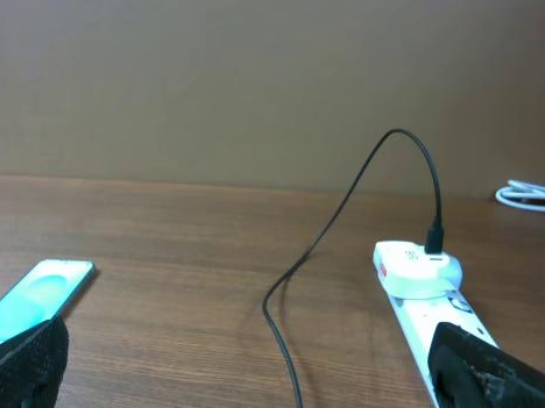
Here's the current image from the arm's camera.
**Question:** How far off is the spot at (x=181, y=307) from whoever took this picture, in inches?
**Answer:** Estimated at 14.6 in.

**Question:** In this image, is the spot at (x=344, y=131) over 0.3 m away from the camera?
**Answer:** yes

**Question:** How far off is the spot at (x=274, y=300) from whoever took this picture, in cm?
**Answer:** 38.7 cm or so.

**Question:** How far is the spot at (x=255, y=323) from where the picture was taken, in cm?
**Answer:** That's 35.6 cm.

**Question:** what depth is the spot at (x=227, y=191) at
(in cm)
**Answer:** I'd estimate 62.5 cm.

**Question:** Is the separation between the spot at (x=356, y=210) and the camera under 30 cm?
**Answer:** no

